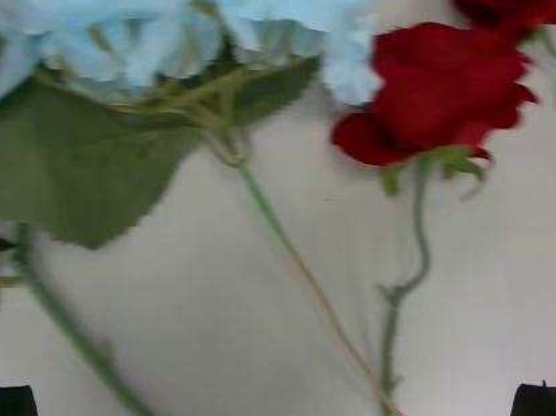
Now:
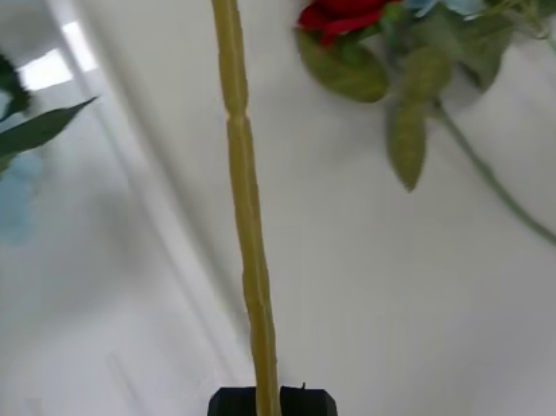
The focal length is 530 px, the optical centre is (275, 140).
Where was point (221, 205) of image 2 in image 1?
out of view
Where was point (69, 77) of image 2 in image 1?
out of view
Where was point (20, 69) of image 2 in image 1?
out of view
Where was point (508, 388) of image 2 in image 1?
out of view
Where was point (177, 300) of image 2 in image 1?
out of view
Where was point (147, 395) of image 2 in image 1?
out of view
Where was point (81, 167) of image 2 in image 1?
out of view
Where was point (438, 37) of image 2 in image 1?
out of view
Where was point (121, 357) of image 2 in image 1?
out of view
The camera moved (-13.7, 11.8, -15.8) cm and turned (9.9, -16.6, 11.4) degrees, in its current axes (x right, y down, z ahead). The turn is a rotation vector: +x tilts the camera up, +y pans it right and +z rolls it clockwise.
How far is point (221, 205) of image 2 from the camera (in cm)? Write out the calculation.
In image 1: out of view, so can't triangulate
Depth by eye ≈ 34.3 cm
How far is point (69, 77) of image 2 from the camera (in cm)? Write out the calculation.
In image 1: out of view, so can't triangulate
Depth by eye ≈ 33.1 cm
